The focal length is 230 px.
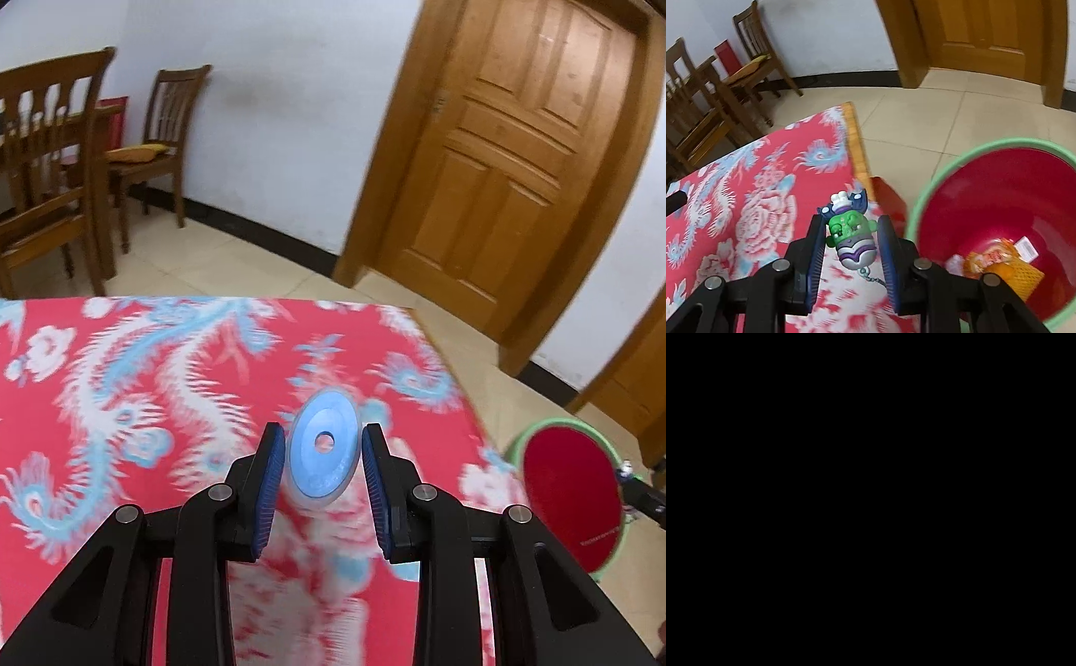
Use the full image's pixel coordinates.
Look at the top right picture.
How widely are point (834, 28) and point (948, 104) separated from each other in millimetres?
863

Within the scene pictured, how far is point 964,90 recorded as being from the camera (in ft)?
4.007

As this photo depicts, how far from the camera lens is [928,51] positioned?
1.374 metres

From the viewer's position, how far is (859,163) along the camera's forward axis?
1.020ft

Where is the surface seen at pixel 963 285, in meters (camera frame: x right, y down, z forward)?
(0.035, 0.044, 0.072)

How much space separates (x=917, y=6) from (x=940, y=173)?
1.331 meters

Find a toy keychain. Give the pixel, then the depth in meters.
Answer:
(851, 233), 0.111 meters

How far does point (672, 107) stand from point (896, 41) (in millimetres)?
1249

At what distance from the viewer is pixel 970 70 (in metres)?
1.309

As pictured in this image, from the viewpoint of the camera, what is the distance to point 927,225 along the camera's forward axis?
0.280 m

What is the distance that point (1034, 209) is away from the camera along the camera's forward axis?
312 millimetres

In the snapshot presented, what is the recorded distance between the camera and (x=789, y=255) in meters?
0.086

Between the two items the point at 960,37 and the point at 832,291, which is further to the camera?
the point at 960,37

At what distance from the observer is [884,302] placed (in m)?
0.182

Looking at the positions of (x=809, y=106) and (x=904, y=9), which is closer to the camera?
(x=904, y=9)

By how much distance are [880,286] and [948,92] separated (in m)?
1.276

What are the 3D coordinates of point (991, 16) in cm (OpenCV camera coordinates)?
(69.9, -82.7, 94.9)

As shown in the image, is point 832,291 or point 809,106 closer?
point 832,291
